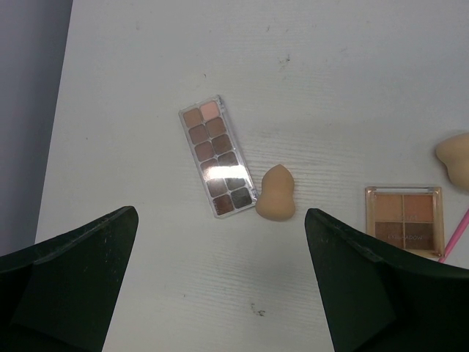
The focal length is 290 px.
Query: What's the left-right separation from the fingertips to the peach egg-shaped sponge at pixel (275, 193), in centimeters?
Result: Right by 4.7 cm.
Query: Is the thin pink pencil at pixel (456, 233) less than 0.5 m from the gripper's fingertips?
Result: Yes.
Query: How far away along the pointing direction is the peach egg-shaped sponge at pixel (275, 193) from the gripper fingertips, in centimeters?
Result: Roughly 8.2 cm.
